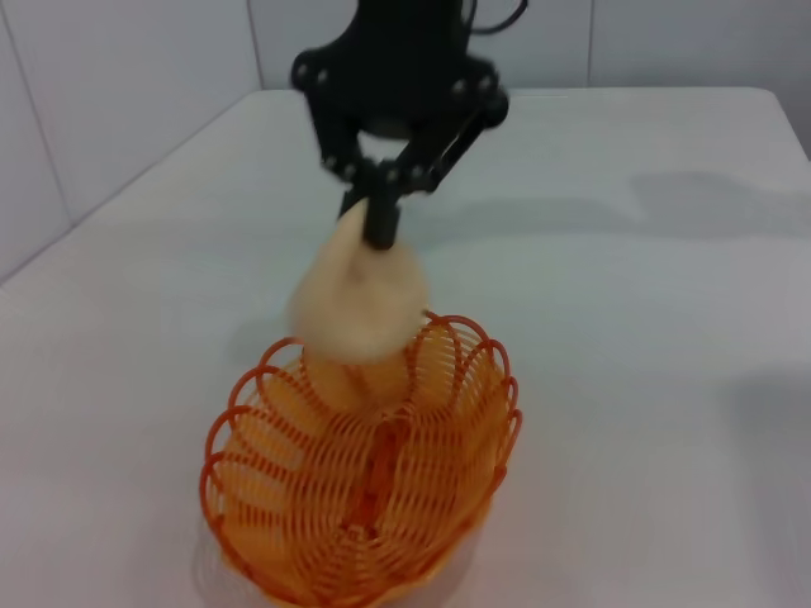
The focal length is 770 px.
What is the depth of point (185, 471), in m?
0.39
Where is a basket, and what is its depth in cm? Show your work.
Pixel: (347, 478)
Edges: (201, 496), (515, 439)
Apparent size = √((515 - 201)² + (496 - 439)²) = 319 px
Physical size ≈ 13.8 cm
Distance from the camera = focal length × physical size / apparent size = 770 × 13.8 / 319 = 33.3 cm
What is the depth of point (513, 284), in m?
0.52
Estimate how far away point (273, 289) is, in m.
0.53
